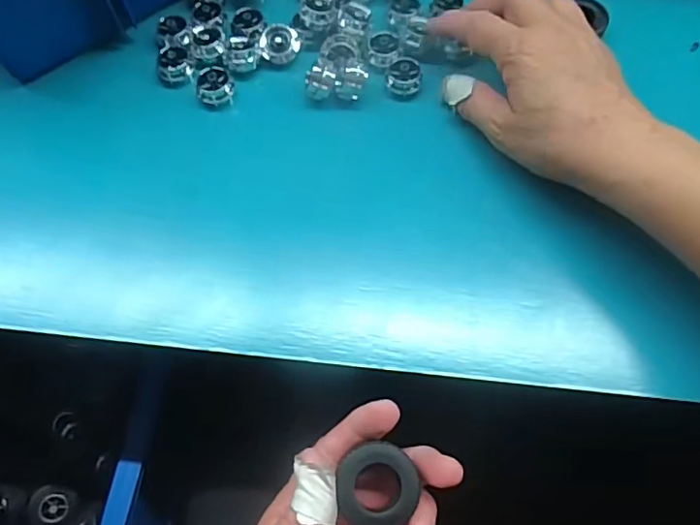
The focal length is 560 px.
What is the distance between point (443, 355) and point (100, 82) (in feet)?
0.965

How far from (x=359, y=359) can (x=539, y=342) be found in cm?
9.3

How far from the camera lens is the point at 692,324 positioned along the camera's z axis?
0.270 m

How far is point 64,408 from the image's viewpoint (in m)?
0.484

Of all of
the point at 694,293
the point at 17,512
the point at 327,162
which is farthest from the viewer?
the point at 17,512

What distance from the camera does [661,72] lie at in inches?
14.72

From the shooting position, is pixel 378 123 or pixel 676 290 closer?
pixel 676 290

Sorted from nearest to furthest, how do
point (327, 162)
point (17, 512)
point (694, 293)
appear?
point (694, 293), point (327, 162), point (17, 512)

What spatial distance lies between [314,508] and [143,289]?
0.504ft

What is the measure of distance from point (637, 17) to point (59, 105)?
408 millimetres

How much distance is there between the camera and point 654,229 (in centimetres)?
26.5

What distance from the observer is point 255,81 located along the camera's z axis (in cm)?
37.6

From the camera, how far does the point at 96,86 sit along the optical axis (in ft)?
1.248

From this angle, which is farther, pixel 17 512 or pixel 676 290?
pixel 17 512

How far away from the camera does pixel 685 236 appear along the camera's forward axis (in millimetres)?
254

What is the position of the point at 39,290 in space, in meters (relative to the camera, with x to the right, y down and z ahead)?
(-0.173, 0.015, 0.310)

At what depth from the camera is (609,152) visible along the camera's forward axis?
0.881 ft

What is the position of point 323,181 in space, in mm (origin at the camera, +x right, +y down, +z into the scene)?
(-17, -51, 348)

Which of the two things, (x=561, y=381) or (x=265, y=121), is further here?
(x=265, y=121)

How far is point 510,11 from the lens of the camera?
0.329 meters

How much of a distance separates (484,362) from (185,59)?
0.270m

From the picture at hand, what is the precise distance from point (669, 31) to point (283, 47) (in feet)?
0.885

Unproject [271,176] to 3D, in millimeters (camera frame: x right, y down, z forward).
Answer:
(-49, -54, 353)
